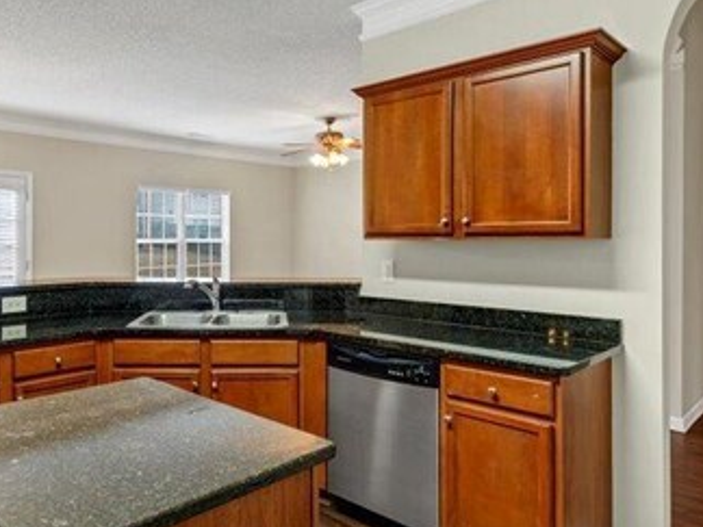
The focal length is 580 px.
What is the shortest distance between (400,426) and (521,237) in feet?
3.22

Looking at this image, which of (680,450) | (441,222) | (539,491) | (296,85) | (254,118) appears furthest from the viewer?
(254,118)

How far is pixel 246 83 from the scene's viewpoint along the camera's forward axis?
499cm

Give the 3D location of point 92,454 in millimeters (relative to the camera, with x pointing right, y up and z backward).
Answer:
(-570, -417, -1199)

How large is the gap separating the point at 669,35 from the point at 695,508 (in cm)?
228

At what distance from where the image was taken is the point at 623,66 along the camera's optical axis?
2.64 metres

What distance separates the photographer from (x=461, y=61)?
286 centimetres

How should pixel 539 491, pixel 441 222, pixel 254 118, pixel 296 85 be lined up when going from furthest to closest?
pixel 254 118 > pixel 296 85 > pixel 441 222 > pixel 539 491

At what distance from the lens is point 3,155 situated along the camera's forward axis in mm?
5723

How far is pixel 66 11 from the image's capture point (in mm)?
3251

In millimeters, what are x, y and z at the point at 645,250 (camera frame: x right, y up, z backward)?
(1172, 56, -2608)

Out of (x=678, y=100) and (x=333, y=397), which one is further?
(x=678, y=100)

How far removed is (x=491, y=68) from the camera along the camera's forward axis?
2.67 m

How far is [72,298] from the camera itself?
3.35 metres

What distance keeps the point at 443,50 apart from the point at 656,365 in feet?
5.91

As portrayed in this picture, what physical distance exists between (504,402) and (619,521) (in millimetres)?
833

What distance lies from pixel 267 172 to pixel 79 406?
7.49 metres

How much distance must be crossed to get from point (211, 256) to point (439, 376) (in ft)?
20.0

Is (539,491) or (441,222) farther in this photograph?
(441,222)

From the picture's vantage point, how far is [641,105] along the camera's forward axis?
8.57ft

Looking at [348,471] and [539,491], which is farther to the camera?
[348,471]

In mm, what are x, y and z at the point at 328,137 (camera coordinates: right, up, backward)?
(-268, 1243, -5749)

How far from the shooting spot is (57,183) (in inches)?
245
